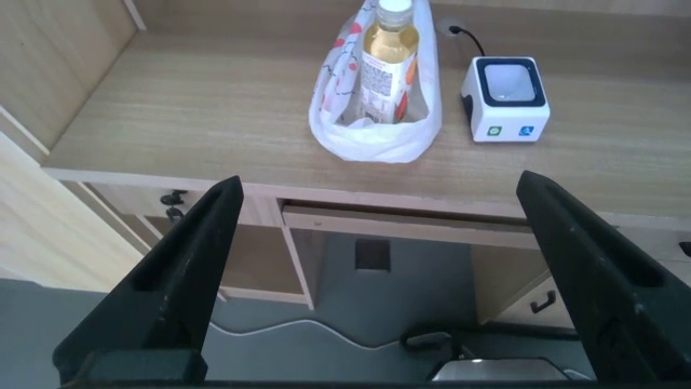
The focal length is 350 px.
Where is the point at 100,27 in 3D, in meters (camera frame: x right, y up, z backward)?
(-0.391, 0.284, -0.578)

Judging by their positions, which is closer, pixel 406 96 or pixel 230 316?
pixel 406 96

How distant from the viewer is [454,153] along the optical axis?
507 millimetres

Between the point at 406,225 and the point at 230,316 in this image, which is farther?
the point at 230,316

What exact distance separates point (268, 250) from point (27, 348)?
0.758 metres

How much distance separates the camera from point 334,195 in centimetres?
47.7

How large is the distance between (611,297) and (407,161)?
1.328 feet

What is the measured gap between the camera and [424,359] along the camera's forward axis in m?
1.017

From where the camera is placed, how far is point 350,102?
50.5 centimetres

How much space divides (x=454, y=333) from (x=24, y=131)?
1.062 m

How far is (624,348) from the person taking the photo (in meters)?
0.079

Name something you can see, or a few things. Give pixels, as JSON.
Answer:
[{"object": "shopping bag", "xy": [371, 119]}]

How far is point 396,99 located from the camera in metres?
0.471

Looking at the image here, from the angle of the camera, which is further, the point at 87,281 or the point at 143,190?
the point at 87,281

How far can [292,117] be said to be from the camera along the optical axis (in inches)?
21.35

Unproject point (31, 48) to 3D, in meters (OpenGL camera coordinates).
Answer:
(-0.409, 0.204, -0.473)

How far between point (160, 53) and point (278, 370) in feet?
2.737

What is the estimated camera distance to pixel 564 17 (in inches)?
27.60
